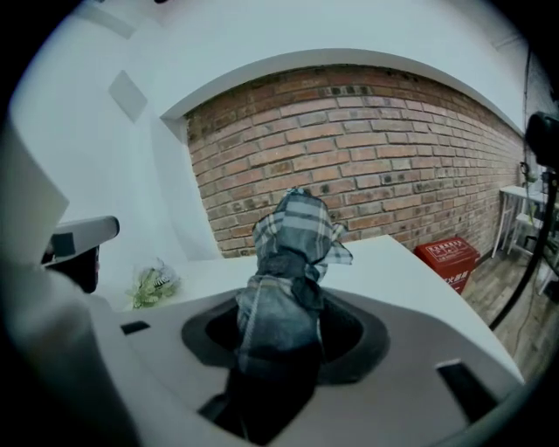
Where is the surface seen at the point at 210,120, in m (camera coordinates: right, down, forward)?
(-0.354, -0.484, 0.485)

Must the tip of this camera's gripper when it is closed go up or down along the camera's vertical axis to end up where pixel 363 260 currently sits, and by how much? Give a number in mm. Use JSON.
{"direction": "down", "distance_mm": 39}

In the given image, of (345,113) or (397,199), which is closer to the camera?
(345,113)

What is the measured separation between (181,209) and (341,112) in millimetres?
802

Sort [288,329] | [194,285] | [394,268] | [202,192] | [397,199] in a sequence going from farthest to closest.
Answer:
1. [202,192]
2. [397,199]
3. [194,285]
4. [394,268]
5. [288,329]

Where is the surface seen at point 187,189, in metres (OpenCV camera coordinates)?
(-0.462, -0.155, 0.535)

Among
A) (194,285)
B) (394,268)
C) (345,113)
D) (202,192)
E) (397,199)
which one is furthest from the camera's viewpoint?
(202,192)

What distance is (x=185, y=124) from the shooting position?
1.613 feet

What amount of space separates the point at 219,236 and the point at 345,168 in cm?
68.1

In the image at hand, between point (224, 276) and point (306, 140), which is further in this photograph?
point (306, 140)

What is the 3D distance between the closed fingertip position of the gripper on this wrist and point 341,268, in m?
0.23

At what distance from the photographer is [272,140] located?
495 millimetres

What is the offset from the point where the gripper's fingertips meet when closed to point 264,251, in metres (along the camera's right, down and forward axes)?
(-0.010, -0.028, 0.002)

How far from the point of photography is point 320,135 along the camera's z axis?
0.47m

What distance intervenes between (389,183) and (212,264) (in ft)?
2.61

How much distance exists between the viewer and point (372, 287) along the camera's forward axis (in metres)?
0.20

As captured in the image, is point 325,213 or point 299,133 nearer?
point 325,213

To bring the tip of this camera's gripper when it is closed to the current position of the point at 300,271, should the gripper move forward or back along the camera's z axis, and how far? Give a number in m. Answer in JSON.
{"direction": "back", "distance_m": 0.018}

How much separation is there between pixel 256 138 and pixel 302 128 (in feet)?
0.65

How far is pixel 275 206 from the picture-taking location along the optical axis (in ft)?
1.88

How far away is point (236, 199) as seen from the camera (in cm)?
58.3

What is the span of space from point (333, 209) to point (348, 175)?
16.1cm

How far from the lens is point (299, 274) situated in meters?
0.09

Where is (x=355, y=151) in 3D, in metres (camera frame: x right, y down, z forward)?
(0.293, -0.295, 0.470)

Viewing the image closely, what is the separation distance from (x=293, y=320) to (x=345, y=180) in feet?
1.84

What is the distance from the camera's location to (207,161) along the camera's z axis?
0.55 metres

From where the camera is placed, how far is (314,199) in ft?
0.37
